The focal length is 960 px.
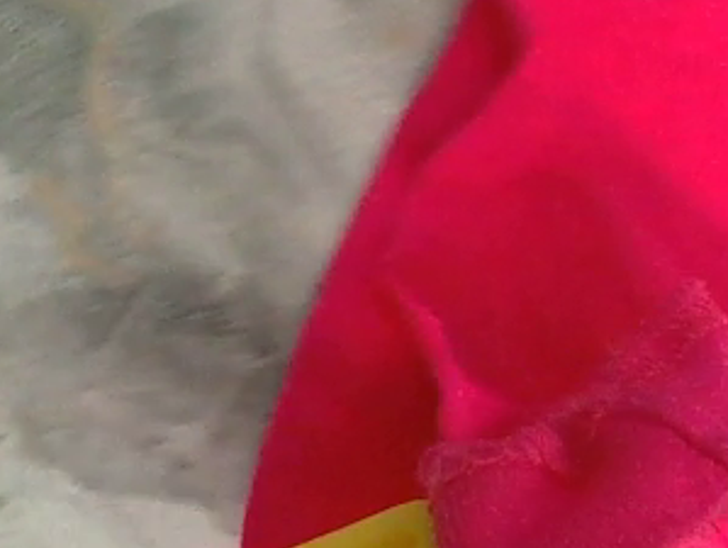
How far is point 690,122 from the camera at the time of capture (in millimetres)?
260

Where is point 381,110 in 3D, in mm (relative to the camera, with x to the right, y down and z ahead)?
(4, -38, 220)

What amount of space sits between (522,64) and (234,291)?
0.090 m

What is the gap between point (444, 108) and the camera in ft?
0.744

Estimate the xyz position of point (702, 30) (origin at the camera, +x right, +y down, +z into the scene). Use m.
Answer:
(0.097, -0.069, 0.261)

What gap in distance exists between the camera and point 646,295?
0.250m

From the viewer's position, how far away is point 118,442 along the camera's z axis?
0.197m

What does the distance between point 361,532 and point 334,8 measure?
0.504 ft

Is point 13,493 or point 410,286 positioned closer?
point 13,493

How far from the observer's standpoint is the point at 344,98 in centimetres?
21.6

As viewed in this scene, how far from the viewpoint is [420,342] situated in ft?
0.727

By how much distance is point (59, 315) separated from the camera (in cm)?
19.2

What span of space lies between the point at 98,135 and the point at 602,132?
12.6 cm

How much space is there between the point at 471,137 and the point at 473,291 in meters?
0.037

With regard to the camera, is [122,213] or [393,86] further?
[393,86]

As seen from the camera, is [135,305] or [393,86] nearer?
[135,305]

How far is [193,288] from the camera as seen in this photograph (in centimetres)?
20.3

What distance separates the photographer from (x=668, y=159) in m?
0.257

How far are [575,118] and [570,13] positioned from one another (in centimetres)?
2.8

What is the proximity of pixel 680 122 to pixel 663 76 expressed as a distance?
0.014m

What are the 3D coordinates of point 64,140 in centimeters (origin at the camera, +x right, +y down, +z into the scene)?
(-5.8, -2.6, 19.1)
